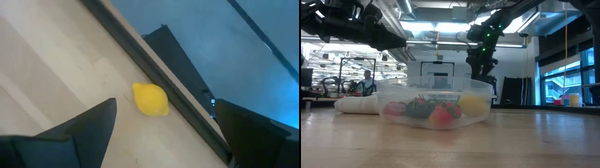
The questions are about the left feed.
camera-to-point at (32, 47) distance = 20 centimetres
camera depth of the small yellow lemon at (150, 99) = 20 centimetres
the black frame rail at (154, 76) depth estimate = 22 centimetres
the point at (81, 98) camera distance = 21 centimetres
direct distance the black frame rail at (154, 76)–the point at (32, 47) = 17 centimetres
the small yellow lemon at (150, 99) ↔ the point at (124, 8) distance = 15 centimetres
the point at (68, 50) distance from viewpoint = 21 centimetres
